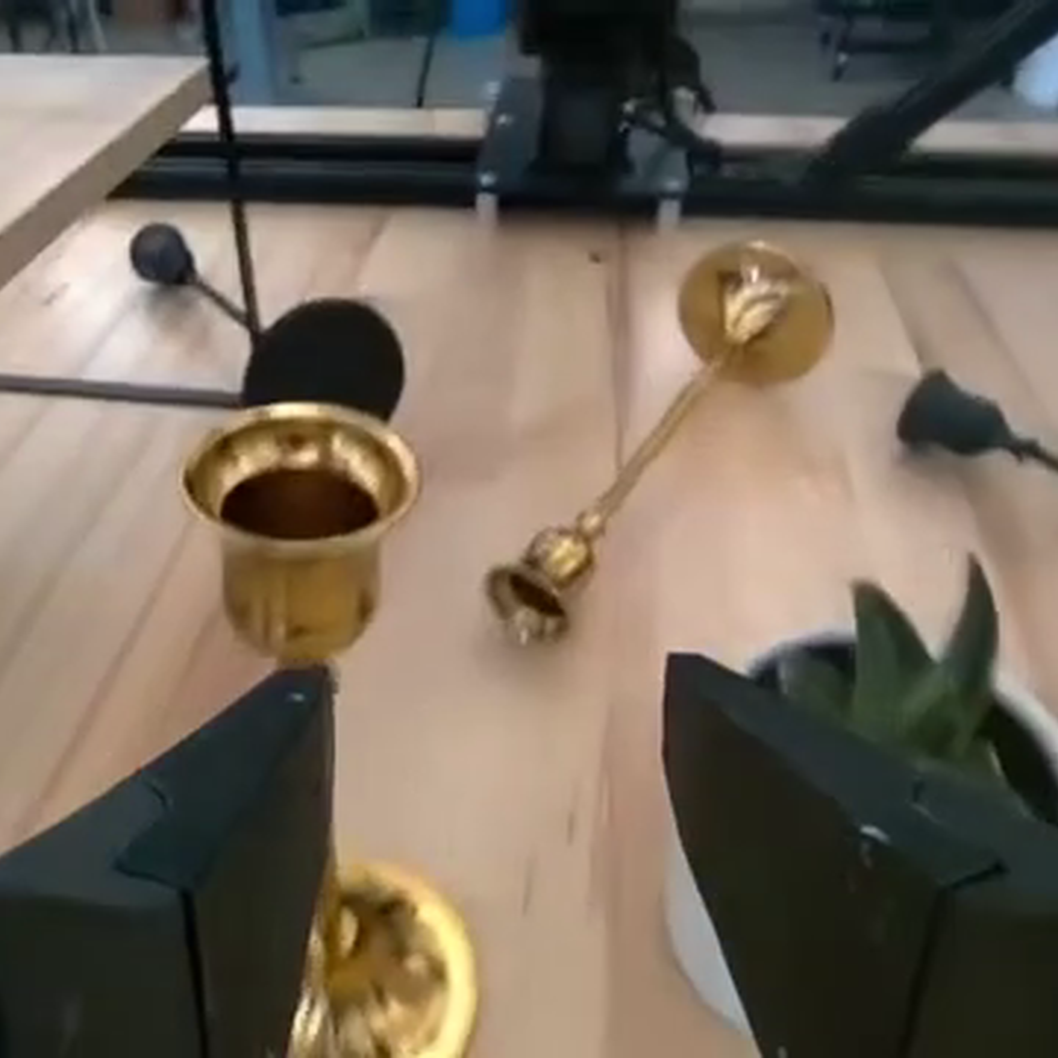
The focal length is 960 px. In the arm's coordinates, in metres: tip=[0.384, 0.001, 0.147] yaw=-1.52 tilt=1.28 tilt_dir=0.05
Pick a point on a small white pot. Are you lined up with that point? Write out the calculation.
Small white pot: pixel (1053, 736)
Going straight down, the gripper lands: below the picture
Gap right in the picture ≈ 0.121 m
Gap up in the picture ≈ 0.056 m
Picture right, in the arm's axes = (cos(yaw), sin(yaw)) = (cos(-1.52), sin(-1.52)) = (0.051, -0.999)
Picture up, in the arm's axes = (-sin(yaw), cos(yaw)) = (0.999, 0.051)
Move = gap right × picture right + gap up × picture up = 0.121 × (0.051, -0.999) + 0.056 × (0.999, 0.051) = (0.062, -0.118) m
Target = tip + move = (0.384, 0.001) + (0.062, -0.118) = (0.446, -0.117) m
Length of the move = √(0.062² + (-0.118)²) = 0.133 m
Lined up (within 0.02 m)? 0.133 ≥ 0.02, so no
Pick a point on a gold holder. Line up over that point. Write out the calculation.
Gold holder: pixel (753, 304)
Going straight down, the gripper lands: below the picture
Gap right in the picture ≈ 0.128 m
Gap up in the picture ≈ 0.301 m
Picture right, in the arm's axes = (cos(yaw), sin(yaw)) = (cos(-1.52), sin(-1.52)) = (0.051, -0.999)
Picture up, in the arm's axes = (-sin(yaw), cos(yaw)) = (0.999, 0.051)
Move = gap right × picture right + gap up × picture up = 0.128 × (0.051, -0.999) + 0.301 × (0.999, 0.051) = (0.307, -0.113) m
Target = tip + move = (0.384, 0.001) + (0.307, -0.113) = (0.691, -0.112) m
Length of the move = √(0.307² + (-0.113)²) = 0.327 m
Lined up before moving (within 0.02 m)? 0.327 ≥ 0.02, so no
